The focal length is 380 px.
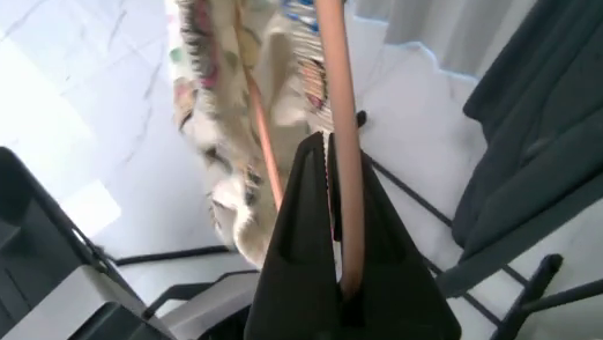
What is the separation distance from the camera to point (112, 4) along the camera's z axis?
1584 mm

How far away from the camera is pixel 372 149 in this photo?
124.2 centimetres

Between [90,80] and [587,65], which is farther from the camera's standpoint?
[90,80]

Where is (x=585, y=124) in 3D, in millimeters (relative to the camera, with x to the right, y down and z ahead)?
(295, -48, 384)

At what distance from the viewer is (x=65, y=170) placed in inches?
46.96

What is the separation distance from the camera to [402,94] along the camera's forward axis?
4.422ft

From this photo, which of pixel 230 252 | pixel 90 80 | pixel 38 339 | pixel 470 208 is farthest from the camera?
pixel 90 80

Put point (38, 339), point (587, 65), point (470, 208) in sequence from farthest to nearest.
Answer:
point (470, 208), point (587, 65), point (38, 339)

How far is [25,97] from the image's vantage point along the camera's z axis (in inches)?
52.31

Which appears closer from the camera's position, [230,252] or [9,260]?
[9,260]

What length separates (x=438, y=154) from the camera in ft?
4.045

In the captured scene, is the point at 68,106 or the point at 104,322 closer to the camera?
the point at 104,322

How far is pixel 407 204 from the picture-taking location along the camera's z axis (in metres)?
1.148

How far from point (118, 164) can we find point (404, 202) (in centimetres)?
92.7

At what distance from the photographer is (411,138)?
126.4 centimetres

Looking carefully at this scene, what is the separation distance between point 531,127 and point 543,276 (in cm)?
70.9

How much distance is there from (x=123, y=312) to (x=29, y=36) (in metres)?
1.627

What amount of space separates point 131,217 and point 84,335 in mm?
843

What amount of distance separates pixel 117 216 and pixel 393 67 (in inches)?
42.97

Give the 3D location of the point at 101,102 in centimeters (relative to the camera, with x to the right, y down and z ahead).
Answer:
(-72.8, -24.7, 132.9)

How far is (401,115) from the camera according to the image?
130.7 cm

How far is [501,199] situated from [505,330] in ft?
2.084

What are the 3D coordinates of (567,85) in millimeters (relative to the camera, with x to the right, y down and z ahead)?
(323, -103, 447)
